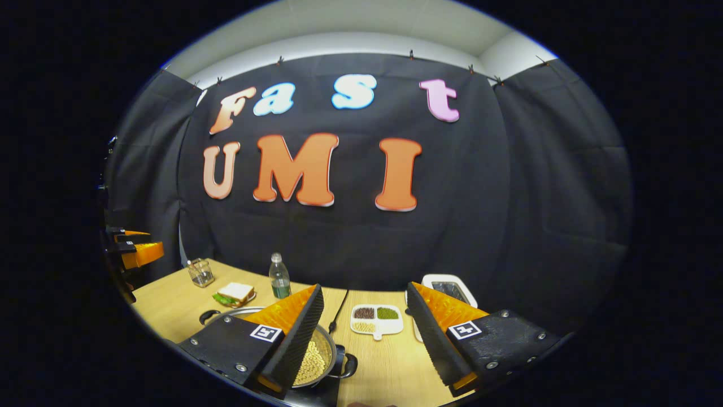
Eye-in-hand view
nearer the camera, the spot at (492, 126) or the spot at (373, 335) ... the spot at (373, 335)
the spot at (261, 286) depth (from camera) ... 0.564 m
sensor-to-spot at (272, 118) distance ... 0.615 m
distance between the spot at (492, 126) and the spot at (272, 118) ... 0.934 m
